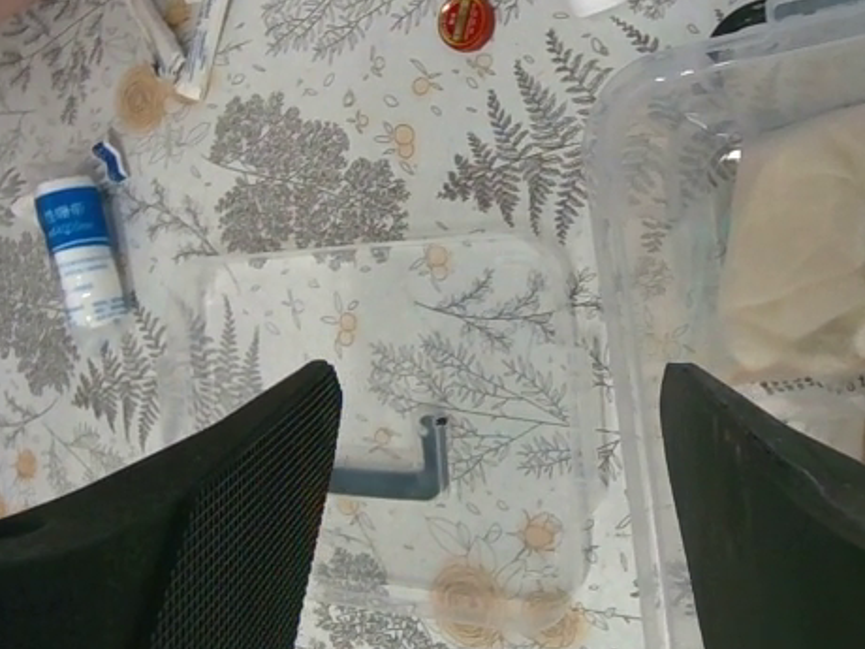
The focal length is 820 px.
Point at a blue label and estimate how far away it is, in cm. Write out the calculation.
Location: (72, 221)
Edges: (42, 227), (102, 214)
Apparent size = √((102 − 42)² + (227 − 214)²) = 61 px
Real size ≈ 3.2 cm
Distance from the camera = focal length × real size / apparent size = 820 × 3.2 / 61 = 43.0 cm
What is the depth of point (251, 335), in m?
0.431
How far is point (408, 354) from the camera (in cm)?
38.9
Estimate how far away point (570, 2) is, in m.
0.322
